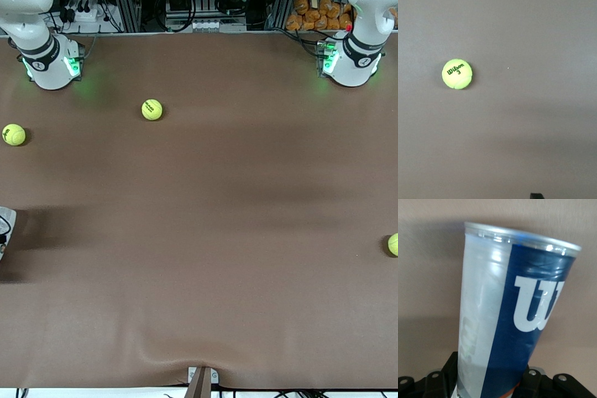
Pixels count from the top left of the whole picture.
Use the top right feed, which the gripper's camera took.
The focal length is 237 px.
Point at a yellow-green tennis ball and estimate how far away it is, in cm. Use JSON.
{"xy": [457, 74], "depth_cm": 51.7}
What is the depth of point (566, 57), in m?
0.567
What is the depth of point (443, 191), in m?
0.629
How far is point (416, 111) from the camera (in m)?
0.595
